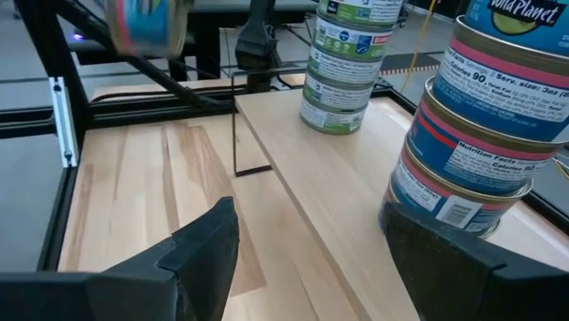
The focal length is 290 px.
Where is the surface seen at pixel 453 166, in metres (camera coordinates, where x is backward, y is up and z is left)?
(-0.174, -0.004, -0.102)

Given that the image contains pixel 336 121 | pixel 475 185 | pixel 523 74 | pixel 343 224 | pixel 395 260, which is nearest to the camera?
pixel 395 260

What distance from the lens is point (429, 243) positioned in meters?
0.077

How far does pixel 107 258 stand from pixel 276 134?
26.1 cm

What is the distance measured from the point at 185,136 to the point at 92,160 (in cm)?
16.1

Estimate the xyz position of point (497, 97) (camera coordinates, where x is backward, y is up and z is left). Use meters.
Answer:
(-0.144, 0.031, -0.107)

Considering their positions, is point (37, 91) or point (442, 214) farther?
point (37, 91)

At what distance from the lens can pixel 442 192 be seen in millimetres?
185

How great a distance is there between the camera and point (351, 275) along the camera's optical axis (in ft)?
0.713

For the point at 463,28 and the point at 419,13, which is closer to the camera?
the point at 463,28

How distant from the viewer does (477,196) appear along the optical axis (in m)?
0.175

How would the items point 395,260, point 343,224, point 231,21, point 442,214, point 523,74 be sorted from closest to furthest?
point 395,260
point 523,74
point 442,214
point 343,224
point 231,21

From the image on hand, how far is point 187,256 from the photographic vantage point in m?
0.063

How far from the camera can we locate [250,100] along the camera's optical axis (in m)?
0.411

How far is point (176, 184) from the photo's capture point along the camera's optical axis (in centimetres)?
47.2

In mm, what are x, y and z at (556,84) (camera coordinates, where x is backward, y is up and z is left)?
(-129, 34, -123)

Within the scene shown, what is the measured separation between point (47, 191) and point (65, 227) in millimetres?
89

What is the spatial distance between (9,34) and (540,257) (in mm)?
4489

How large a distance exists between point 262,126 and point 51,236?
30.8 cm

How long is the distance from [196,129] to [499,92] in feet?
1.772

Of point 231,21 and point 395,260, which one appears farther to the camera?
point 231,21

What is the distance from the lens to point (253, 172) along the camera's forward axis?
0.512 m

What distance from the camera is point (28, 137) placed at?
0.534m
